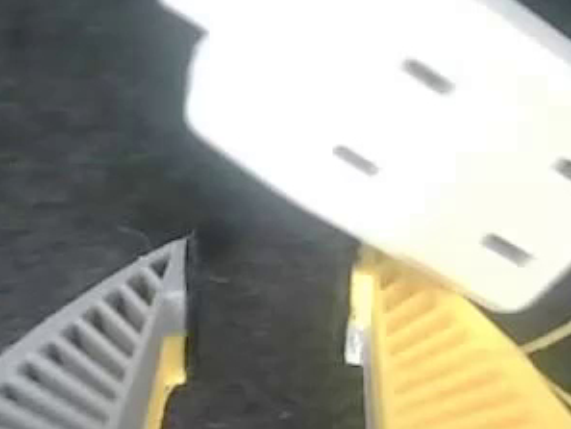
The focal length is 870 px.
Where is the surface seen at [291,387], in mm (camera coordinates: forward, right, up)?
(159, 1, -31)

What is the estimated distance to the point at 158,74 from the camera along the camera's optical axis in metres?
0.121

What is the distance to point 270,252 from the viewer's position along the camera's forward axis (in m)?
0.141

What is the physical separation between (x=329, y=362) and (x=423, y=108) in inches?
2.43

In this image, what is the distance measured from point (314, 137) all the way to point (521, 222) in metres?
0.031

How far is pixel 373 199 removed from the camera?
117mm

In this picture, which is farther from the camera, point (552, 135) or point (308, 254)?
point (308, 254)

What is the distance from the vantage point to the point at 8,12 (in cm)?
11.4

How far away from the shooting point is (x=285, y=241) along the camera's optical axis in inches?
5.51

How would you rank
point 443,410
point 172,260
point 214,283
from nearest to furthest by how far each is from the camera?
1. point 443,410
2. point 172,260
3. point 214,283

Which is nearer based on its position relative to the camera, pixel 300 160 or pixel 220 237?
pixel 300 160

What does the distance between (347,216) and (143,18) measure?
0.038 metres

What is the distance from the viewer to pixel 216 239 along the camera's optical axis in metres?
0.139

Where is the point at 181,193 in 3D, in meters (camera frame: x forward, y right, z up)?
(0.133, -0.016, 0.003)

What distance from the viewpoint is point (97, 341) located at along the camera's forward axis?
0.347 ft

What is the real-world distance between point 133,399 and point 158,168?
0.040 meters

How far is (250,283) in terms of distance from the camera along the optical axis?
0.474 feet

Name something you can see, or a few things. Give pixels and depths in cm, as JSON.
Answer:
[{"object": "white outlet socket block", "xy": [429, 126], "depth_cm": 11.1}]
